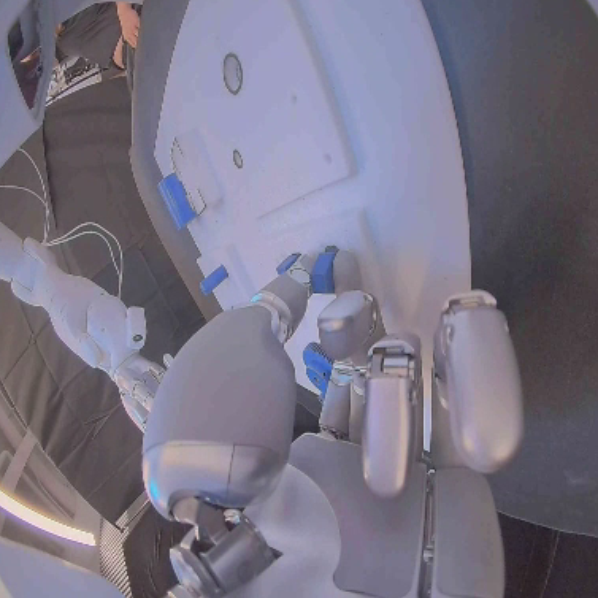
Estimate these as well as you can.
Of the spot at pixel (283, 91) and the spot at pixel (164, 113), the camera is farther from the spot at pixel (164, 113).
The distance from the camera to the spot at pixel (403, 291) is 12 centimeters.
Between the spot at pixel (414, 184) and the spot at pixel (313, 375), the one that comes first in depth is the spot at pixel (414, 184).
Judging by eye, the spot at pixel (465, 207) is 7 centimeters from the camera.
The camera is separated from the spot at pixel (157, 321) by 104 centimeters.
